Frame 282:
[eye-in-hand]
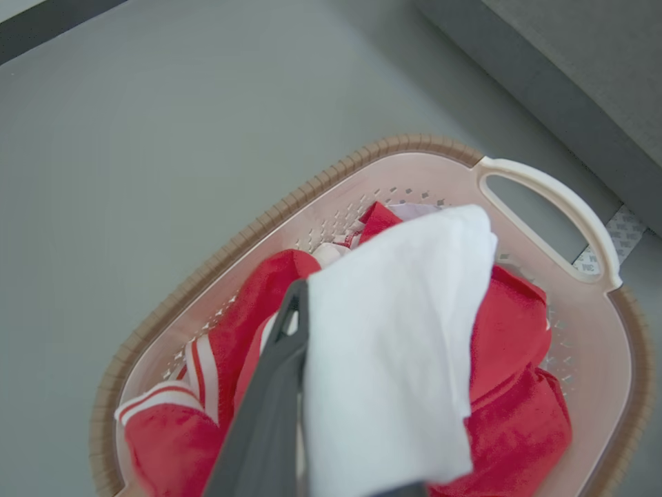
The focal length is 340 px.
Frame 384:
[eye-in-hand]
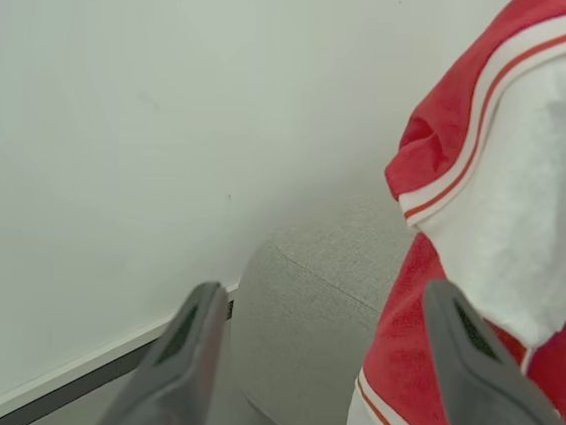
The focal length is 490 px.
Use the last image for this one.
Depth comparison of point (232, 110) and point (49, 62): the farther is point (232, 110).
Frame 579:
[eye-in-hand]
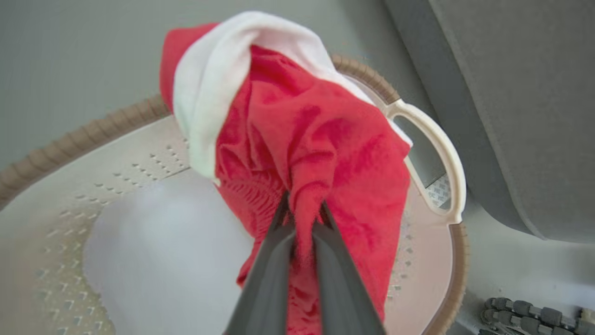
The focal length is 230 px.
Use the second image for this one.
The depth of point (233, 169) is 83.3 centimetres.
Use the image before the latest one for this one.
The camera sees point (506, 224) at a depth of 17.7 centimetres.
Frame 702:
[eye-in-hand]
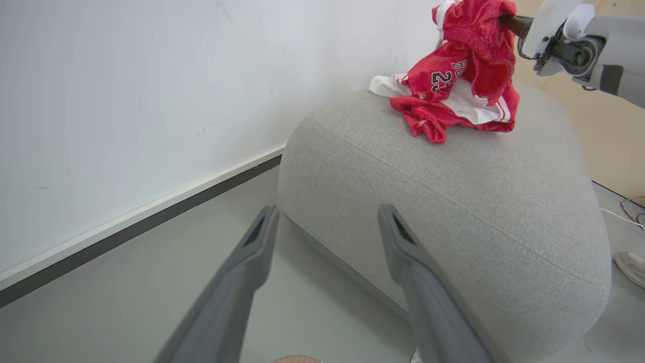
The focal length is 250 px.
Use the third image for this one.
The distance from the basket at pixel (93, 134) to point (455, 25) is 36.9 centimetres.
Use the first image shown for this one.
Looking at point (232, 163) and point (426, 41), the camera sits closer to point (232, 163).
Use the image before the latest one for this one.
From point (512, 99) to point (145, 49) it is 43.3 centimetres.
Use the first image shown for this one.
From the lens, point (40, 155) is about 35.9 centimetres away.
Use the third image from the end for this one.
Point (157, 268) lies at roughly 79.6 centimetres from the camera.
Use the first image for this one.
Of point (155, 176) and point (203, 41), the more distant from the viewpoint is point (203, 41).
